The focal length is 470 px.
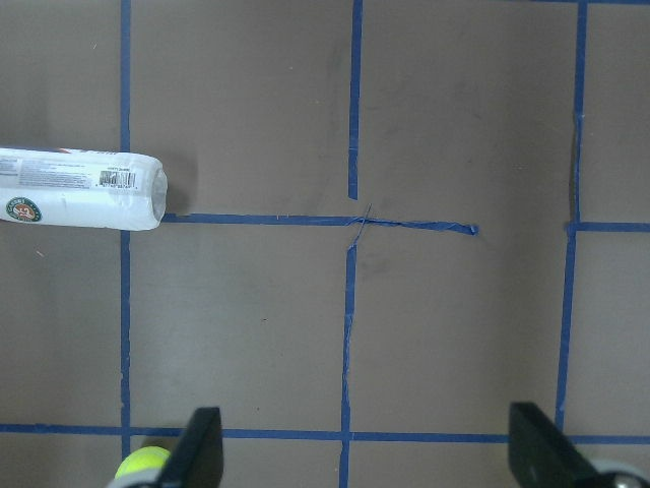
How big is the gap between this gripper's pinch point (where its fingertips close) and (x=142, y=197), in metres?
0.352

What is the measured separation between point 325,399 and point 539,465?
0.417m

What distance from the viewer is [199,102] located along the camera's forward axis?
0.496m

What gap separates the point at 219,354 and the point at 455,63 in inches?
15.71

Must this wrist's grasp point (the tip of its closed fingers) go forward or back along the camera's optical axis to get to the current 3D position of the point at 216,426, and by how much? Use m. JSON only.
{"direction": "back", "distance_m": 0.021}

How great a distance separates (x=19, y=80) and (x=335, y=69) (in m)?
0.333

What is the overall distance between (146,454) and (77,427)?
9.7 cm

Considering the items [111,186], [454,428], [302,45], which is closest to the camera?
[111,186]

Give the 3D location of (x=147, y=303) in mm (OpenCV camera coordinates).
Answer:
(-194, 63, 512)

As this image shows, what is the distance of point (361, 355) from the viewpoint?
0.517 metres

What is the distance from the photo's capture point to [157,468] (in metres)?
0.475

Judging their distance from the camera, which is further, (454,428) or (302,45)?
(454,428)

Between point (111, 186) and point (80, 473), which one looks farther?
point (80, 473)

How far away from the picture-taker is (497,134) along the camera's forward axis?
49.8cm

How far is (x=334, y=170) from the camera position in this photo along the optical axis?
1.644ft

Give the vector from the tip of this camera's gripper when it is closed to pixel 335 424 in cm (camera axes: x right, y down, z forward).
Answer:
(-0.2, 14.1, 36.3)

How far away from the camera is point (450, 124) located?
497 mm

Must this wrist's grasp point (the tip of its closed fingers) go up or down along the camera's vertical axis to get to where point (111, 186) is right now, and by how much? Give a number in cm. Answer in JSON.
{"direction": "up", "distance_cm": 11.1}

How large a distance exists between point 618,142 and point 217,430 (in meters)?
0.521

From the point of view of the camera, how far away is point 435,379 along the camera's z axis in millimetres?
519

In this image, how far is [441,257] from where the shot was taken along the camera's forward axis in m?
0.508

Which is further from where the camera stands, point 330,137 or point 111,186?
point 330,137

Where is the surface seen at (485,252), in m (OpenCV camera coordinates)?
(0.172, 0.008, 0.508)

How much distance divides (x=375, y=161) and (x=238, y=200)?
152 mm

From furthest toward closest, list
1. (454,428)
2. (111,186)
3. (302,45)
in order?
(454,428), (302,45), (111,186)

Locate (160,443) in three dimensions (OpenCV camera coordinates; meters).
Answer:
(-0.184, 0.221, 0.525)

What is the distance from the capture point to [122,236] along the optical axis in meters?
0.507
